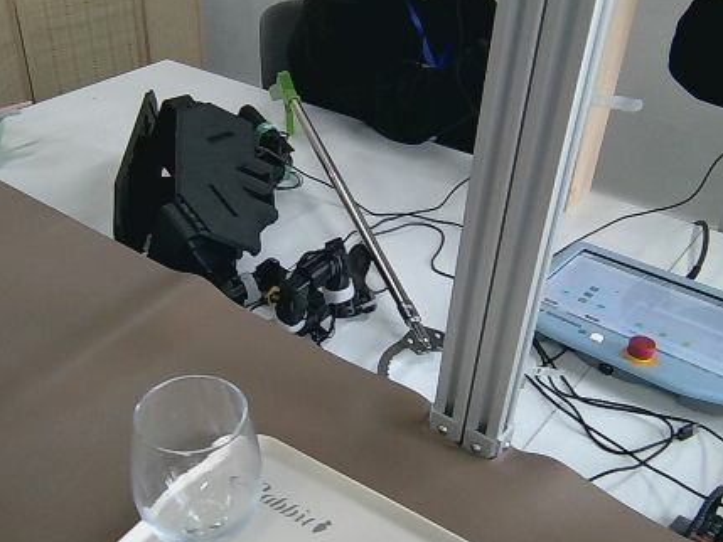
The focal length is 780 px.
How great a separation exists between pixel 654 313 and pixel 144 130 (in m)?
0.737

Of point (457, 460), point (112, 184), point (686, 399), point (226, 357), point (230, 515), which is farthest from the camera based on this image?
point (112, 184)

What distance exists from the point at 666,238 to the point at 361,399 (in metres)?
0.686

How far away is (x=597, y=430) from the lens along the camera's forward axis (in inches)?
33.80

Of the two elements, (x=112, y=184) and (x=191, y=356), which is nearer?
(x=191, y=356)

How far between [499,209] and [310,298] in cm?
42.9

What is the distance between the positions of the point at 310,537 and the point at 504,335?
215 millimetres

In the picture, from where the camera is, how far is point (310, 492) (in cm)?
62.7

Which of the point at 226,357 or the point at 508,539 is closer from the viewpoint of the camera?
the point at 508,539

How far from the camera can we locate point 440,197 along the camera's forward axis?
129.8 cm

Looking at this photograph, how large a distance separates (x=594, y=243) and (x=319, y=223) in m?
0.410

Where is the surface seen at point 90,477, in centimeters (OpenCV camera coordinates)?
(-22.6, 17.2, 62.8)

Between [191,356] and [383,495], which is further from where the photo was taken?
[191,356]

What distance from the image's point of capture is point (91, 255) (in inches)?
35.74

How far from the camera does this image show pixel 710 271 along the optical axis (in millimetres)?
1134

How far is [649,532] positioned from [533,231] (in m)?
0.261

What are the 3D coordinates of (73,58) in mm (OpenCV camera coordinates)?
(-863, -639, 2307)

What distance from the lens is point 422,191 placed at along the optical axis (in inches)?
51.71

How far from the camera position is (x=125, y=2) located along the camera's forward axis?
2418 millimetres

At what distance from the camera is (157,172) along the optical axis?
1093 millimetres

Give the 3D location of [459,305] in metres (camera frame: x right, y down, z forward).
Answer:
(0.076, 0.027, 0.618)

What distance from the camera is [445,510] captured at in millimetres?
619

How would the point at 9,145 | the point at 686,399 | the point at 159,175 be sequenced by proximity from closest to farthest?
the point at 686,399 → the point at 159,175 → the point at 9,145
